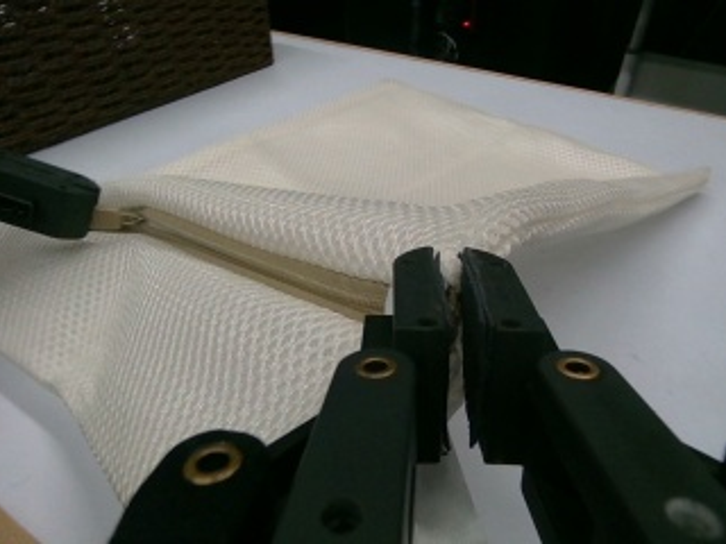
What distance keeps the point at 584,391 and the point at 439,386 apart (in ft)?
0.08

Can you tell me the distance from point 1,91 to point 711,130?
0.54 meters

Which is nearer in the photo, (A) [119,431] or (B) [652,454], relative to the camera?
(B) [652,454]

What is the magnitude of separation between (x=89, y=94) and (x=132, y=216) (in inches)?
8.38

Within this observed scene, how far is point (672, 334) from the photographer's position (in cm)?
21.9

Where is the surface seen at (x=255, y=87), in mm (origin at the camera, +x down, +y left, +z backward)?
(-178, 102, -485)

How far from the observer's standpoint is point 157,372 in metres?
0.18

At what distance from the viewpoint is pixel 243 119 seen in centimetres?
42.6

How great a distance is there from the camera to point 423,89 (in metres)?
0.47

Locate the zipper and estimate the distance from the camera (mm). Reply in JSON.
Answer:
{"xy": [255, 264], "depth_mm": 199}

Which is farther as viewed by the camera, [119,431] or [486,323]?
[119,431]

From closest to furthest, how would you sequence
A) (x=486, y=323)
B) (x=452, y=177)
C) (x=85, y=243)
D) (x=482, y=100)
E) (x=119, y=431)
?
1. (x=486, y=323)
2. (x=119, y=431)
3. (x=85, y=243)
4. (x=452, y=177)
5. (x=482, y=100)

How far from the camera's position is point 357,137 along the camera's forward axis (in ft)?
1.26

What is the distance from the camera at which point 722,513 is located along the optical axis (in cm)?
4.2

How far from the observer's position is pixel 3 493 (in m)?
0.18

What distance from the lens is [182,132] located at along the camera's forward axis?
408 millimetres

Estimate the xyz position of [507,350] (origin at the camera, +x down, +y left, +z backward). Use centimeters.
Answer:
(1.2, -2.2, -7.4)
